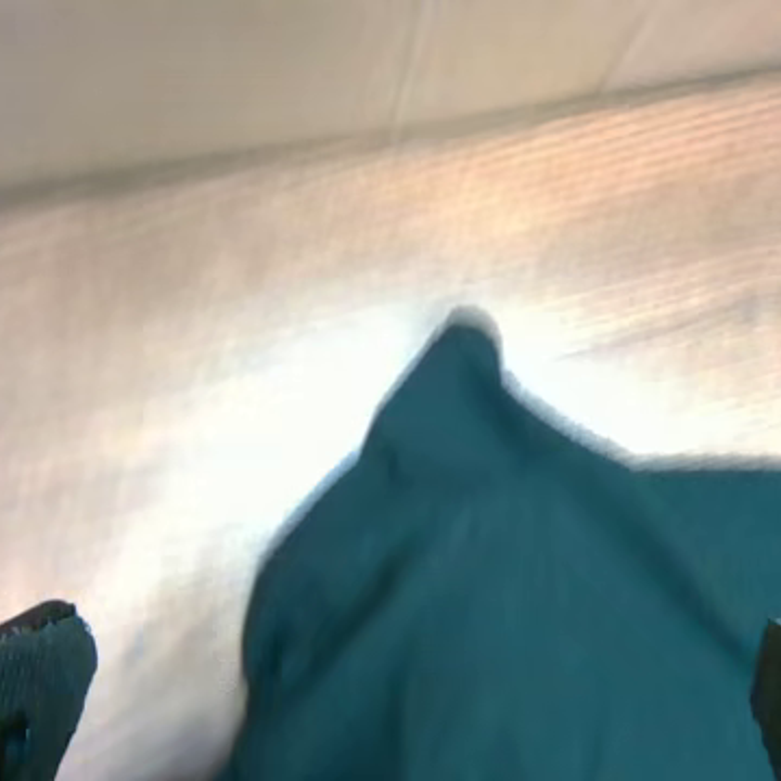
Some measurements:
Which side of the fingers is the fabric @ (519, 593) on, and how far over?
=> 0.050 metres right
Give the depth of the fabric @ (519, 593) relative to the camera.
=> about 0.364 metres
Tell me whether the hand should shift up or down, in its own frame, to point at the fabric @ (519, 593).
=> down
